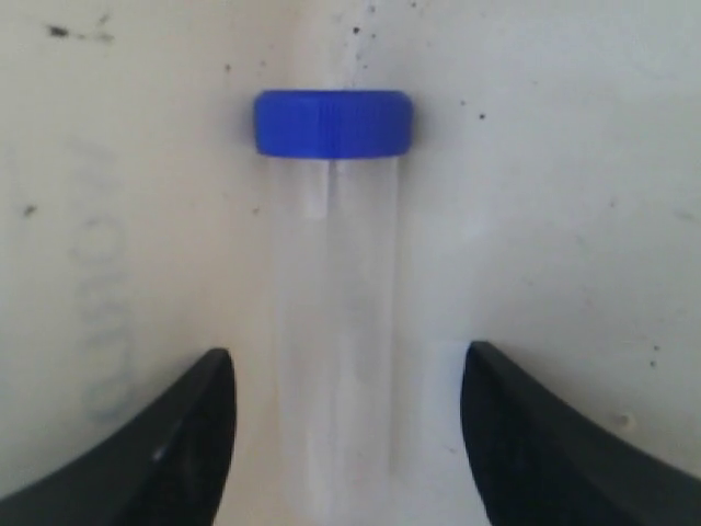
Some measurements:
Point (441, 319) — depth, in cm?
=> approx. 11.8 cm
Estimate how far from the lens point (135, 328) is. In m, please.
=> approx. 0.101 m
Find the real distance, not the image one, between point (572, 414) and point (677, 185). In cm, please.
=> approx. 4.2 cm
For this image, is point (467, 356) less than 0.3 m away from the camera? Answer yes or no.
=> yes
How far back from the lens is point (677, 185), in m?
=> approx. 0.092 m
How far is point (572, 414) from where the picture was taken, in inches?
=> approx. 3.4 in
